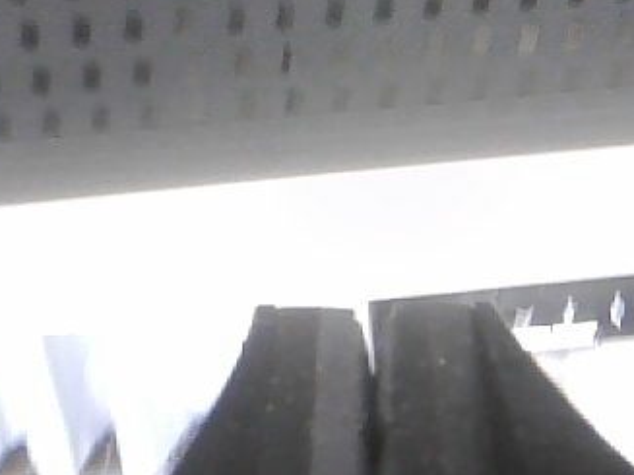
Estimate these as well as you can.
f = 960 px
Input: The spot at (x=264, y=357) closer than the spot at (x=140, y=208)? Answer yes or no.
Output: yes
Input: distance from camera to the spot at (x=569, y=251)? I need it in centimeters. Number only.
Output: 32.3
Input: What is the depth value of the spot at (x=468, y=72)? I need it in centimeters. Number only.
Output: 31.6
